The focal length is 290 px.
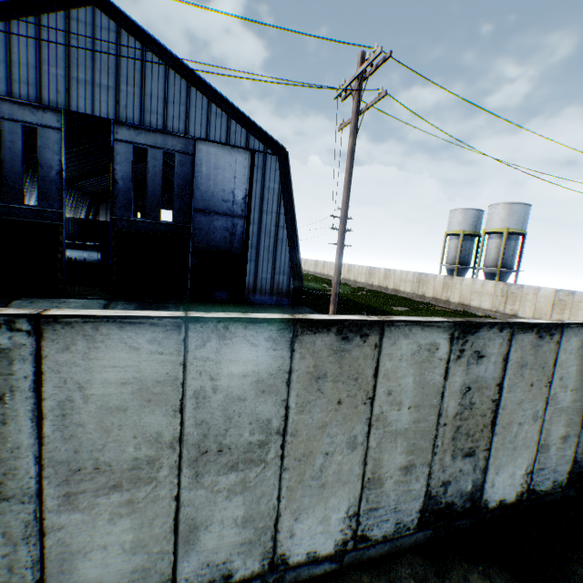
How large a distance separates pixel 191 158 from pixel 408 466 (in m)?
19.7

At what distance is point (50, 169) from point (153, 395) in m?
19.6

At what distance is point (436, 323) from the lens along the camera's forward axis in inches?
161

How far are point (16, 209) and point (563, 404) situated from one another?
2375 cm

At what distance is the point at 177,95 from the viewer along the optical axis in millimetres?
17859

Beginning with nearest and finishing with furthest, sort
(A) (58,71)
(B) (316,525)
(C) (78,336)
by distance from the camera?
(C) (78,336) → (B) (316,525) → (A) (58,71)

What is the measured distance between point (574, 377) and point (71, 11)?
2598cm

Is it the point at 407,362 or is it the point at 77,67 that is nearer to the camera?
the point at 407,362

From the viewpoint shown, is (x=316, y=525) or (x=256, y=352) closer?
(x=256, y=352)

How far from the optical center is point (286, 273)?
2188 centimetres

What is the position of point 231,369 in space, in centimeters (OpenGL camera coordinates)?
(-66, -86, -321)

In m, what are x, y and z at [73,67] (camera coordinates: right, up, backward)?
(-12.02, 12.32, -16.06)

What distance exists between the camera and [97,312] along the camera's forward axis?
278cm

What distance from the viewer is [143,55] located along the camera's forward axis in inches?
669

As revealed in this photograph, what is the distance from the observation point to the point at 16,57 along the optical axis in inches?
601

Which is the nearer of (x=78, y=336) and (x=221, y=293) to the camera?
(x=78, y=336)

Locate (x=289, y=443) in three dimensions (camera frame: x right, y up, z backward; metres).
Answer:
(-0.03, -1.87, -3.59)

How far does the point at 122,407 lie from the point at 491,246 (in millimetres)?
41672

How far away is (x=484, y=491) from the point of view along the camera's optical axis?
5.00 meters

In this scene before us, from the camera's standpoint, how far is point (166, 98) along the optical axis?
17.7m

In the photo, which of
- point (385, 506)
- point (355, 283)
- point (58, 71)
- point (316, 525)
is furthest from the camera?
point (355, 283)

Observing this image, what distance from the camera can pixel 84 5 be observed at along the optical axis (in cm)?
1573

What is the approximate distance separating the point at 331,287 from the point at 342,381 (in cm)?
4137
